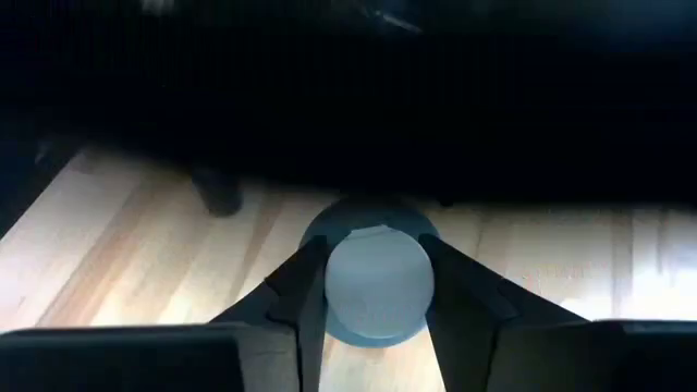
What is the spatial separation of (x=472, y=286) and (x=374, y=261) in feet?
0.075

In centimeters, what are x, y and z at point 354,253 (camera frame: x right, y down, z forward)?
(0.2, 1.4, 8.5)

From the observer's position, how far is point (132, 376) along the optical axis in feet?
0.116

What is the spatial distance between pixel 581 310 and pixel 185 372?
0.397 meters

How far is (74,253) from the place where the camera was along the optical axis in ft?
0.919

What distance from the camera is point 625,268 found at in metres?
0.365

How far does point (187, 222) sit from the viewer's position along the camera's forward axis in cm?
30.6

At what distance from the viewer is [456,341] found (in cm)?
7.8

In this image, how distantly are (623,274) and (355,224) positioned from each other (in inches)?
15.14

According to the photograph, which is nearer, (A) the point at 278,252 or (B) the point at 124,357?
(B) the point at 124,357

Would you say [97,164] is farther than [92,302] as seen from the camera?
Yes

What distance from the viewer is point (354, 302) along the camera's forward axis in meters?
0.084

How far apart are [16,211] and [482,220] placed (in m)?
0.412

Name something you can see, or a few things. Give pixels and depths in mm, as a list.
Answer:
- round white cap (380, 284): 85 mm

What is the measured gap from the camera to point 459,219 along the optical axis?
353mm

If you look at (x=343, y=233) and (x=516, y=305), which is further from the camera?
(x=343, y=233)

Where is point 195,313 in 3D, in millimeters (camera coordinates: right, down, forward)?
(-120, 95, 279)

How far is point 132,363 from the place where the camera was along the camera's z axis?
3.5 cm
